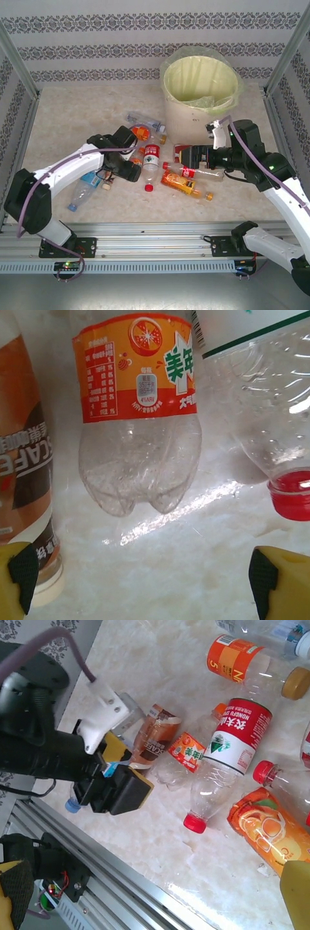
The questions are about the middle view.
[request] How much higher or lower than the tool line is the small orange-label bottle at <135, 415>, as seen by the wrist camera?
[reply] In the eye-in-hand camera, the up/down gap between the gripper's aim and the small orange-label bottle at <135, 415> is 4.0 cm up.
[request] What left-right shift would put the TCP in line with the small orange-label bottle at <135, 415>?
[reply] The left/right gap between the gripper fingers and the small orange-label bottle at <135, 415> measures 0.4 cm to the left.
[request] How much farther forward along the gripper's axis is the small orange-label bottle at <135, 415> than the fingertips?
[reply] Depth-wise, along the approach, the small orange-label bottle at <135, 415> lies in front of the fingers by 3.8 cm.
